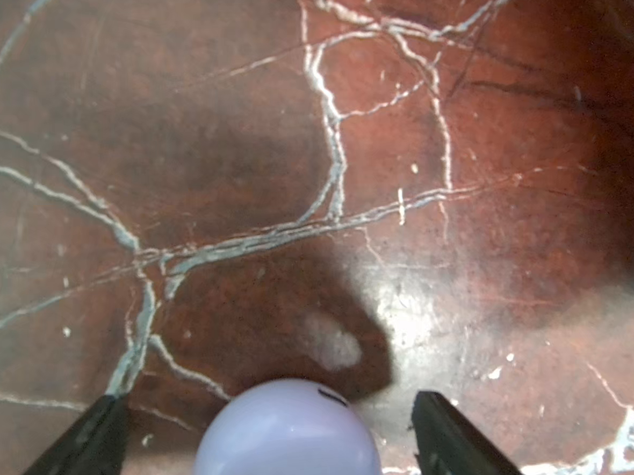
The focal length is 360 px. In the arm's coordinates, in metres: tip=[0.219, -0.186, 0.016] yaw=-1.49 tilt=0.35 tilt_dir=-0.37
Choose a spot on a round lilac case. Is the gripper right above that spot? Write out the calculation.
Round lilac case: pixel (286, 463)
Spot straight below the gripper: (269, 407)
Error right in the image ≈ 0.002 m
Error up in the image ≈ -0.002 m
Image right, in the arm's axes = (cos(yaw), sin(yaw)) = (cos(-1.49), sin(-1.49)) = (0.081, -0.997)
Image up, in the arm's axes = (-sin(yaw), cos(yaw)) = (0.997, 0.081)
Move = error right * image right + error up * image up = 0.002 * (0.081, -0.997) + (-0.002) * (0.997, 0.081) = (-0.002, -0.002) m
Target = tip + move = (0.219, -0.186) + (-0.002, -0.002) = (0.217, -0.188) m
Distance to move = sqrt((-0.002)^2 + (-0.002)^2) = 0.003 m
Lined up (within 0.02 m)? 0.003 < 0.02, so yes
